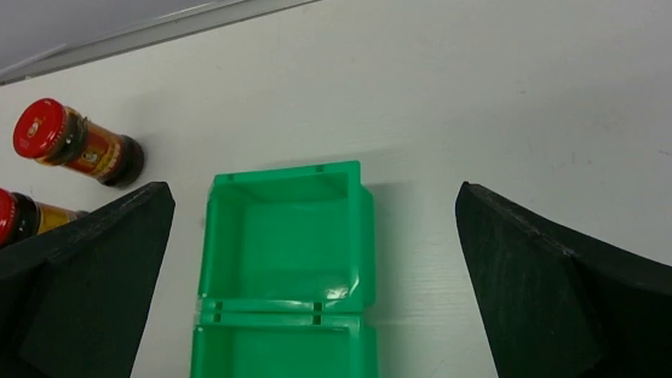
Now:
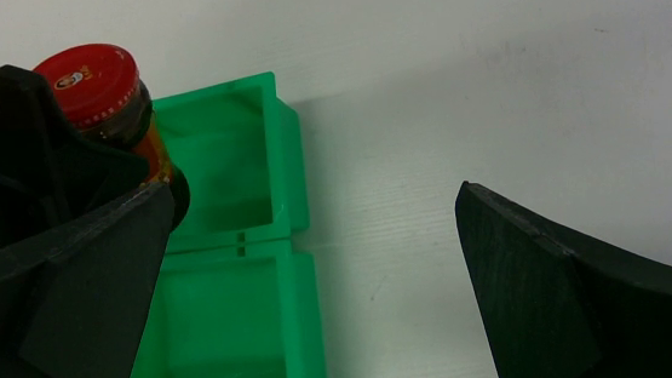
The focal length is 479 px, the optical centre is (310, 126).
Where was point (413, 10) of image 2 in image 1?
[487, 113]
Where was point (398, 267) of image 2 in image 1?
[457, 352]
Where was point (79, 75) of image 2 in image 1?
moved
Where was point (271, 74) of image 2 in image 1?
[357, 163]
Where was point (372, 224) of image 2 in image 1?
[434, 308]
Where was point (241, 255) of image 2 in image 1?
[317, 322]
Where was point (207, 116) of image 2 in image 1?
[293, 190]
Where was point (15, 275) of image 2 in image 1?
on the gripper
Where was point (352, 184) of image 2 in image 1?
[419, 268]
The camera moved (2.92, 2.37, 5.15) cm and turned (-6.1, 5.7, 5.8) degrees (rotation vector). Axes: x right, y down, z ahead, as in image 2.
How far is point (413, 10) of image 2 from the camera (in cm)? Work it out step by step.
Same point in image 1: (487, 113)
Lens distortion: small
With the camera's turn undone = (487, 113) rotated by (6.1, -5.7, -5.8) degrees = (431, 48)
Shift in y = 48 - 10 = 38 px
Pixels from centre = 48 - 126 = -78 px
Depth = (focal length × move down - pixels from centre × move ahead) / shift = (479 × 2.37 - (-78) × 5.15) / 38 = (1135.23 - (-401.7)) / 38 = 1536.93 / 38 = 40.4 cm
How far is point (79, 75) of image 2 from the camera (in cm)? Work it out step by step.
Same point in image 1: it moved, so can't triangulate
Depth ≈ 26.5 cm
